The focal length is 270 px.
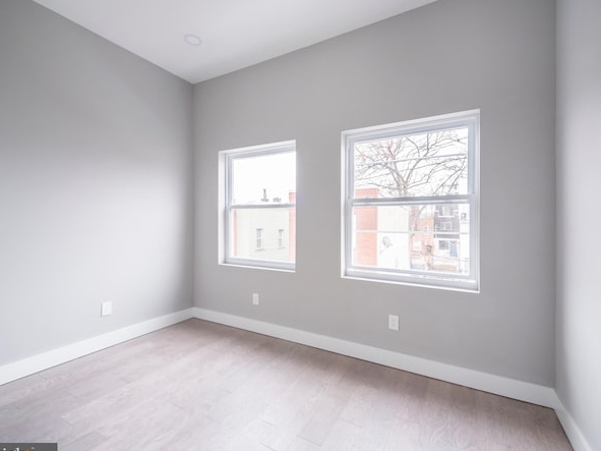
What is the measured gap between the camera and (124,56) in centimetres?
284

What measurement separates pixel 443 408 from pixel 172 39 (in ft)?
12.5

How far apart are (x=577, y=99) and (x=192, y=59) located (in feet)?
10.7

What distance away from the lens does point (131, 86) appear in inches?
114

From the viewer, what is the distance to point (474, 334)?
197 centimetres

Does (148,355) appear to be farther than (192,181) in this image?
No

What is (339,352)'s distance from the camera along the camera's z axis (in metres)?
2.51

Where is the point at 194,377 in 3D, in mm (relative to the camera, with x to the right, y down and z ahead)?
(-826, 1190, 2150)

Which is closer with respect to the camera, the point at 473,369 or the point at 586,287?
the point at 586,287

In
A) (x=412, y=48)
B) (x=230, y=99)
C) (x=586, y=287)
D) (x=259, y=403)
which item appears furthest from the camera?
(x=230, y=99)

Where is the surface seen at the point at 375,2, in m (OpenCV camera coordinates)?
(0.59, -1.75, 2.16)

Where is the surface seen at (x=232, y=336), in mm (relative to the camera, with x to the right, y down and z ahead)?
(-720, 1180, 2910)

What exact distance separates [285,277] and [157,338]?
4.86ft

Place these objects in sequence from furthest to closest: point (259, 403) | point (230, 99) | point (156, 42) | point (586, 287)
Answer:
point (230, 99) > point (156, 42) > point (259, 403) > point (586, 287)

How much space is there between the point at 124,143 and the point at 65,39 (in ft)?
2.97

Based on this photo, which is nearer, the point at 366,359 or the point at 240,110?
the point at 366,359

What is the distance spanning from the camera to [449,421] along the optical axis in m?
1.64

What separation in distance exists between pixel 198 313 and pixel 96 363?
1209 mm

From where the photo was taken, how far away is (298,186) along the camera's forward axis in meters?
2.76

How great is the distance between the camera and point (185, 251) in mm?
3480

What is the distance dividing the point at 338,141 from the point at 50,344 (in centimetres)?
302

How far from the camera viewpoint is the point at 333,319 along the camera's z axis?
8.39ft

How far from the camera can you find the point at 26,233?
2191mm
